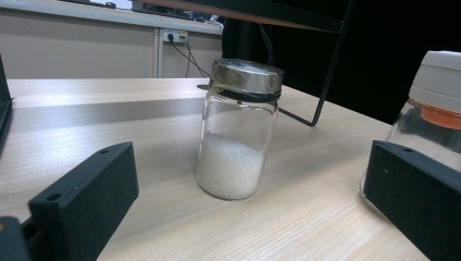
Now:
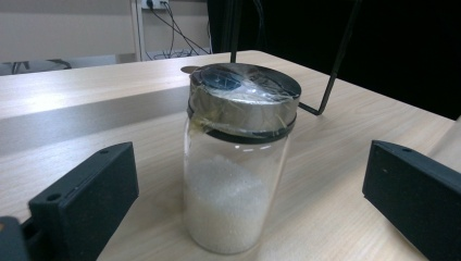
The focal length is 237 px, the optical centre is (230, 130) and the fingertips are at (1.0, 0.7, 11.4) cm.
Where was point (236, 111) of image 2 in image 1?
[241, 77]
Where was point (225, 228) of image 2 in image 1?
[228, 173]
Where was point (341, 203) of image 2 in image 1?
[323, 182]
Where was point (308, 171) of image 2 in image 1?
[297, 160]
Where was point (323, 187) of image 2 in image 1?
[308, 171]
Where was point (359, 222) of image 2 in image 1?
[335, 194]
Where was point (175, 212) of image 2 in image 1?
[189, 173]
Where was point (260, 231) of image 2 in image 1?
[255, 183]
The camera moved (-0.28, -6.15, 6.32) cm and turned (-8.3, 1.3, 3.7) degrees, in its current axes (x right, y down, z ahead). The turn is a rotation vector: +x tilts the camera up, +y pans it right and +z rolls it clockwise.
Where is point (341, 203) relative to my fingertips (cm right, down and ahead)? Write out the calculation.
In image 1: (323, 182)
Lens distortion: small
With the camera's turn undone = (323, 182) rotated by (8.3, -1.3, -3.7) degrees = (317, 141)
Parallax in y = 141 − 203 = -62 px
Pixels from centre = 141 − 130 = 11 px
Depth = (focal length × move down − pixels from centre × move ahead) ÷ parallax = (237 × (-6.15) − 11 × 6.32) ÷ (-62) = (-1457.55 − 69.52) ÷ (-62) = -1527.07 ÷ (-62) = 24.6 cm
Right of the camera ≈ 11.7 cm
Down from the camera ≈ 7.7 cm
From the fingertips = (right, down, depth) − fingertips = (11.7, 7.7, 24.6) − (1.0, 0.7, 11.4) = (10.7, 7.0, 13.2) cm
Would closing now pinch that exact spot? no
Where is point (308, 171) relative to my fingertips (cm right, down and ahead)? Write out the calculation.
In image 1: (297, 160)
Lens distortion: small
With the camera's turn undone = (297, 160) rotated by (8.3, -1.3, -3.7) degrees = (291, 121)
Parallax in y = 121 − 171 = -50 px
Pixels from centre = 121 − 130 = -9 px
Depth = (focal length × move down − pixels from centre × move ahead) ÷ parallax = (237 × (-6.15) − (-9) × 6.32) ÷ (-50) = (-1457.55 − (-56.88)) ÷ (-50) = -1400.67 ÷ (-50) = 28.0 cm
Right of the camera = (x − centre x) × depth ÷ focal length = (308 − 230) × 28.0 ÷ 237 = 9.2 cm
Down from the camera = (y − centre y) × depth ÷ focal length = (171 − 130) × 28.0 ÷ 237 = 4.8 cm
From the fingertips = (right, down, depth) − fingertips = (9.2, 4.8, 28.0) − (1.0, 0.7, 11.4) = (8.2, 4.1, 16.6) cm
Would closing now pinch that exact spot? no
